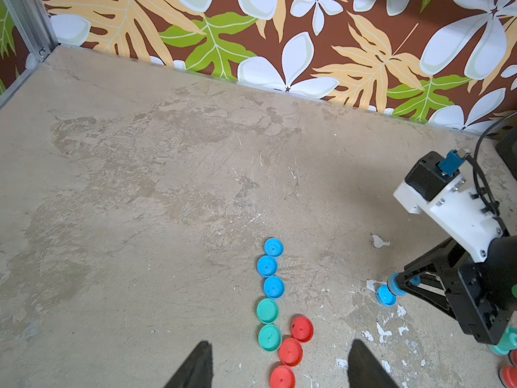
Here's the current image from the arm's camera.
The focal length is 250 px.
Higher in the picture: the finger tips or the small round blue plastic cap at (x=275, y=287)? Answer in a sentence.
The small round blue plastic cap at (x=275, y=287) is higher in the picture.
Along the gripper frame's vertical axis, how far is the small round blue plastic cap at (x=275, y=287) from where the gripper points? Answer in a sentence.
Move the gripper 5.1in down.
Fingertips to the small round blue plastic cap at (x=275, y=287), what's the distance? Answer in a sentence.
I'd put it at 8.6in.
